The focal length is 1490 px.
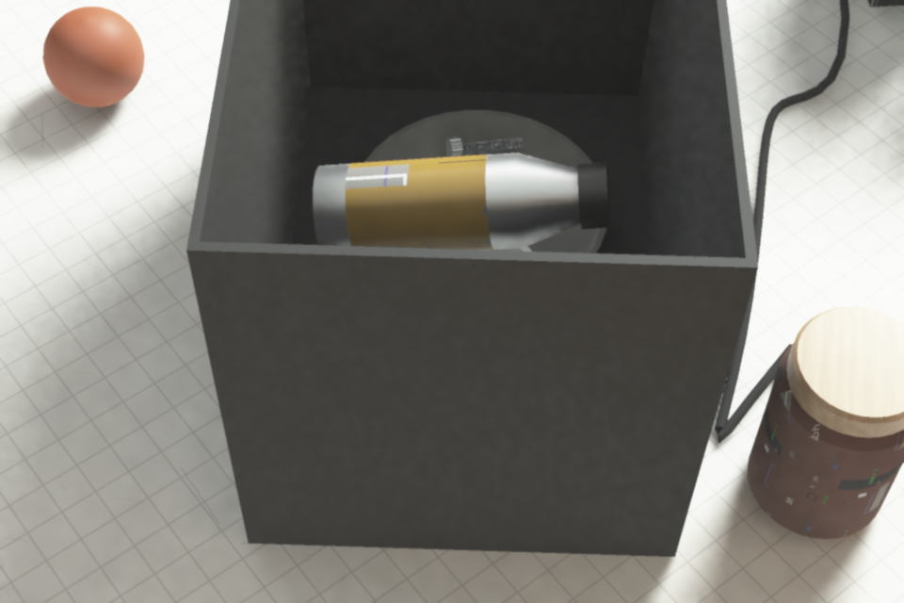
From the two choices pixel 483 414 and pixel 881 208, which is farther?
pixel 881 208

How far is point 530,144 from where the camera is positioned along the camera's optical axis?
32.05 inches

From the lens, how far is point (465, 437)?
0.616m

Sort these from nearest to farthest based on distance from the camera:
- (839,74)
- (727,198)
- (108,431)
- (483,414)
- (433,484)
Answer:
(727,198)
(483,414)
(433,484)
(108,431)
(839,74)

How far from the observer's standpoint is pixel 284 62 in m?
0.748

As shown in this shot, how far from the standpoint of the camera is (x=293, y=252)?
1.711ft

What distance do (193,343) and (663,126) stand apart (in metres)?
0.264

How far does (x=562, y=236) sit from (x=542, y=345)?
0.240m

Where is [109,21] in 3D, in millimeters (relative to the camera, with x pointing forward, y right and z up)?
(830, -191, 156)

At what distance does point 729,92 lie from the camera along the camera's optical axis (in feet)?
1.871

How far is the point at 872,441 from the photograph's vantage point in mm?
632

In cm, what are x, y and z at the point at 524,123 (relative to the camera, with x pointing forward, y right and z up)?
(81.1, 3.9, 9.7)

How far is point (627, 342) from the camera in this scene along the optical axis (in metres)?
0.558

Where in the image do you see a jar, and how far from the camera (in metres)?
[832,425], 0.628 metres

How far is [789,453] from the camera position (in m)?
0.659

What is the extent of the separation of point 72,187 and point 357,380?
31.3 centimetres

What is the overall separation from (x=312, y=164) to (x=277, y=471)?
0.801ft
